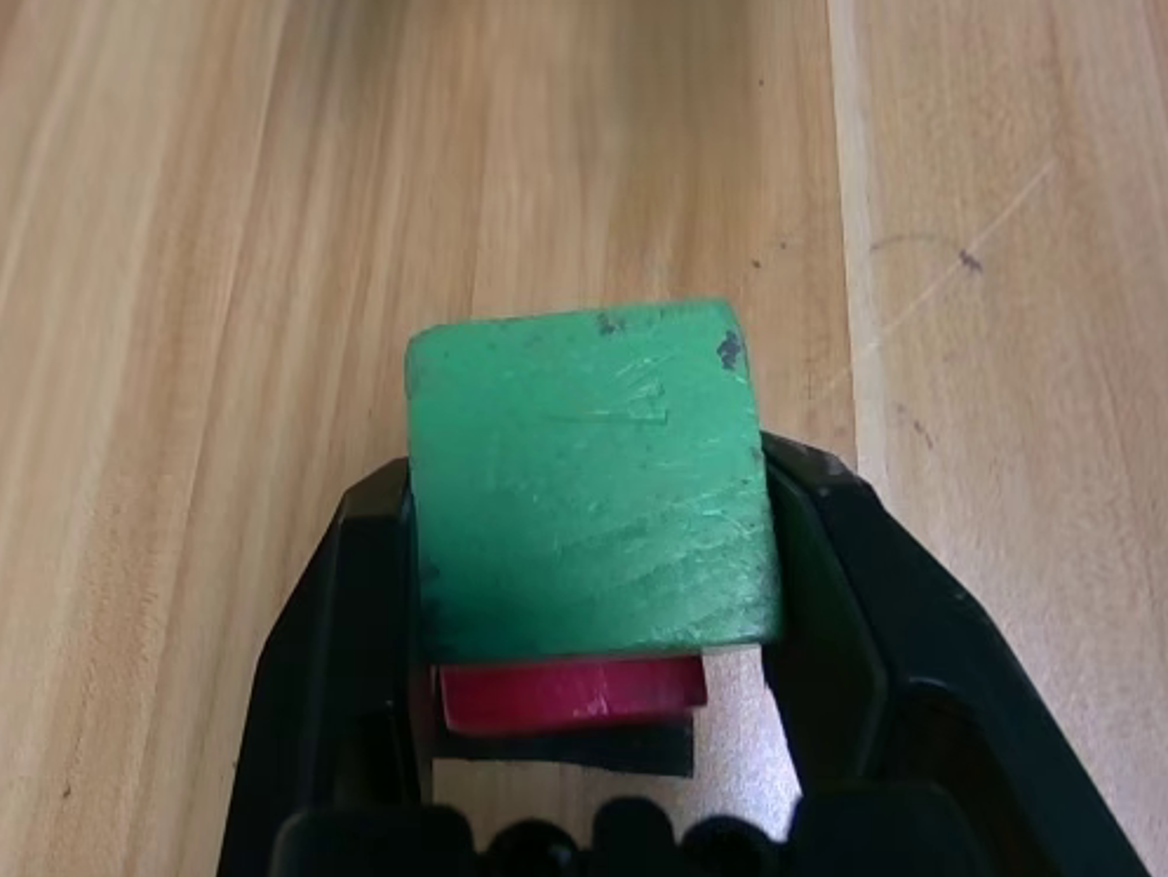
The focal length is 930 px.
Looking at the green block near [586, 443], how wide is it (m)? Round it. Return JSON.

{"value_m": 0.04}

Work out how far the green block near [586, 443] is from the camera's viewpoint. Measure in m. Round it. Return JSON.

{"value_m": 0.11}

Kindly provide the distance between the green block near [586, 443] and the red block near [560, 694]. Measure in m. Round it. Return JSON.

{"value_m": 0.03}

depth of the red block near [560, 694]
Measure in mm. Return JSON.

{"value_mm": 115}

